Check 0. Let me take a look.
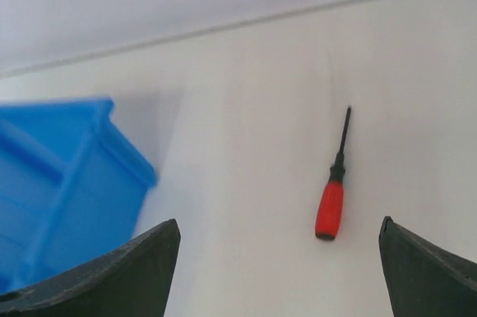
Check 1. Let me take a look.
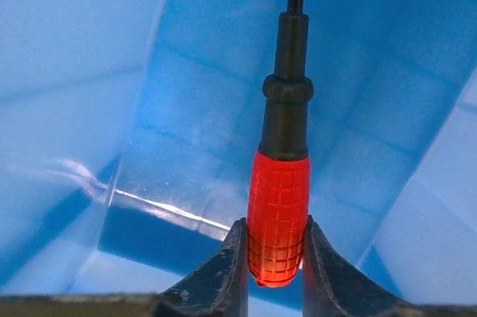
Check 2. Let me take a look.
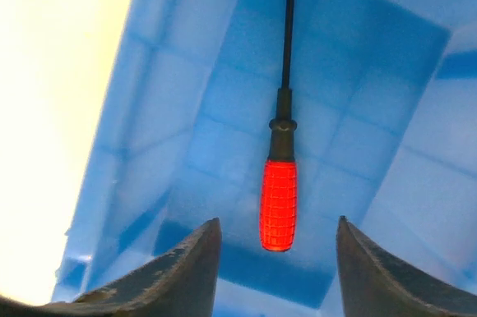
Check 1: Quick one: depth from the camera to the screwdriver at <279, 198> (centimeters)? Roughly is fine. Estimated at 12 centimeters.
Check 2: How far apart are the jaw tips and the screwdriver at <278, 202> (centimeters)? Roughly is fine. The screwdriver at <278, 202> is 6 centimeters away.
